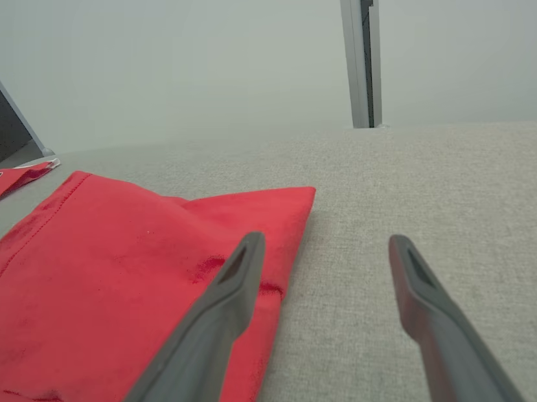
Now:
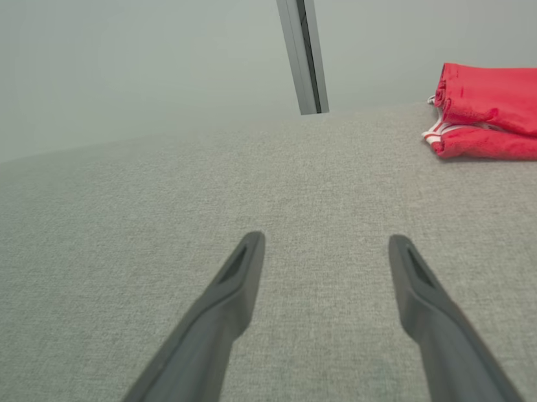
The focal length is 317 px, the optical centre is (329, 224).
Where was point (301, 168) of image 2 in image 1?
[372, 188]
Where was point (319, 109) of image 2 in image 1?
[371, 121]
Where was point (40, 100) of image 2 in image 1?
[104, 94]
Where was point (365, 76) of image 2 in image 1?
[423, 89]
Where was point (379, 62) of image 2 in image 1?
[439, 77]
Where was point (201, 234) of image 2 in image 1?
hidden
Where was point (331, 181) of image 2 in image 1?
[406, 206]
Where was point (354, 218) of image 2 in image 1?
[436, 250]
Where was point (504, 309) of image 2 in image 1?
out of view
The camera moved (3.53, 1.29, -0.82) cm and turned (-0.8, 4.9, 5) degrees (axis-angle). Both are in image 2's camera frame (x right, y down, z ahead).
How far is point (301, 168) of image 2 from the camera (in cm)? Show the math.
Same point in image 1: (372, 188)
Lens distortion: small
With the camera's turn undone = (372, 188) rotated by (0.8, -4.9, -5) degrees = (341, 181)
Disparity in x = 341 - 301 = 40 px
Pixels from centre = 341 - 329 = 12 px
Depth = (focal length × move right - pixels from centre × move ahead) / disparity = (317 × 3.53 - 12 × (-0.82)) / 40 = (1119.01 - (-9.84)) / 40 = 1128.85 / 40 = 28.2 cm
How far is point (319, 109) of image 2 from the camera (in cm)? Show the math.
Same point in image 1: (371, 121)
Lens distortion: small
With the camera's turn undone = (371, 121) rotated by (0.8, -4.9, -5) degrees = (335, 115)
Disparity in x = 335 - 319 = 16 px
Pixels from centre = 335 - 329 = 6 px
Depth = (focal length × move right - pixels from centre × move ahead) / disparity = (317 × 3.53 - 6 × (-0.82)) / 16 = (1119.01 - (-4.92)) / 16 = 1123.93 / 16 = 70.2 cm
